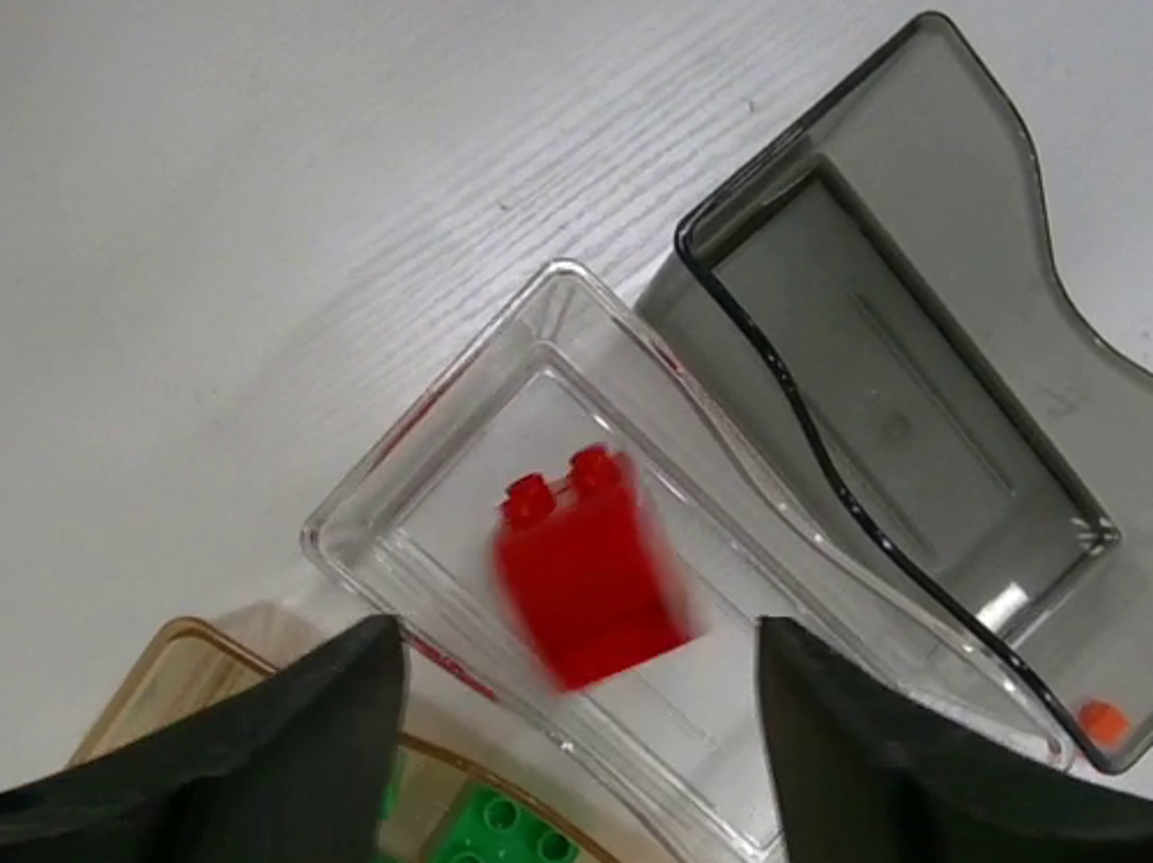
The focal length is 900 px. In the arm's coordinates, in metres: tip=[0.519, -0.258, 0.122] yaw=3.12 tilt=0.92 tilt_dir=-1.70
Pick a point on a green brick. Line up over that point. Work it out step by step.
Green brick: at (502, 859)
Going straight down, the gripper lands at: (545, 610)
Offset right in the picture ≈ -0.010 m
Offset up in the picture ≈ -0.063 m
Picture right, in the arm's axes = (cos(yaw), sin(yaw)) = (cos(3.12), sin(3.12)) = (-1.000, 0.022)
Picture up, in the arm's axes = (-sin(yaw), cos(yaw)) = (-0.022, -1.000)
Move = offset right × picture right + offset up × picture up = -0.010 × (-1.000, 0.022) + (-0.063) × (-0.022, -1.000) = (0.011, 0.063) m
Target = tip + move = (0.519, -0.258) + (0.011, 0.063) = (0.530, -0.195) m
Length of the move = √(0.011² + 0.063²) = 0.064 m
Lined up before moving (within 0.02 m)? 0.064 ≥ 0.02, so no
